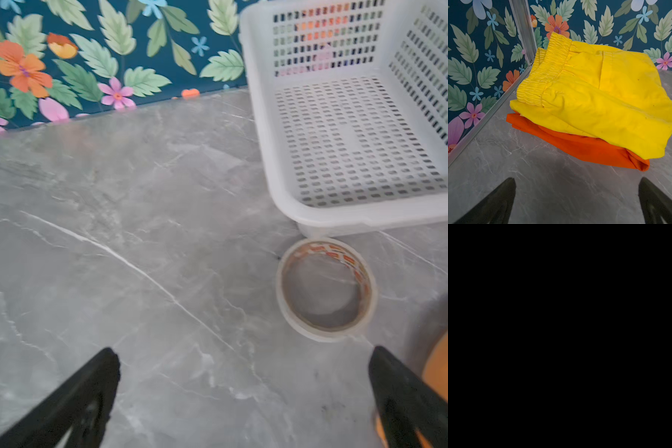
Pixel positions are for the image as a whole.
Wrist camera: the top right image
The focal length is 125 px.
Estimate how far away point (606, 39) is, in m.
0.411
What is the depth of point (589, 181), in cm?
19.2
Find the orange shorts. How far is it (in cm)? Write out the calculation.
Location: (580, 147)
Edges: (511, 123), (648, 168)
Span in pixels = sqrt((648 - 511)^2 + (168 - 123)^2) = 144 px
Actual span: about 25.7 cm
Depth = focal length * actual span / span in pixels = 125 * 25.7 / 144 = 22.3 cm
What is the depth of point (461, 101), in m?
0.285
